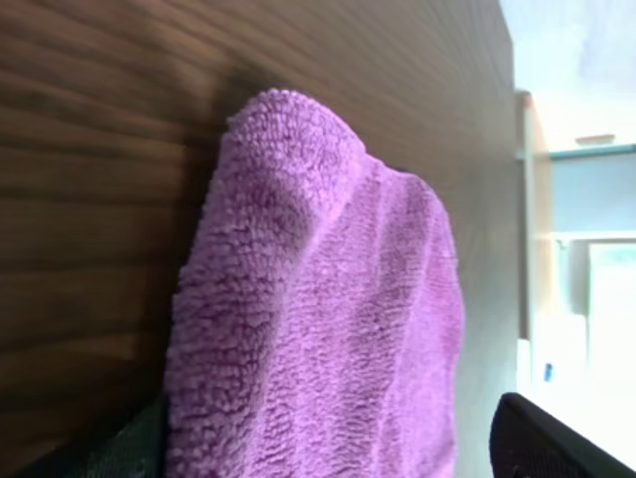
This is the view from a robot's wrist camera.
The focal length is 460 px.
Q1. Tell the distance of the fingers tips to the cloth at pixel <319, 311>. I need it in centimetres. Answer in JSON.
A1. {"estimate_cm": 6.2}

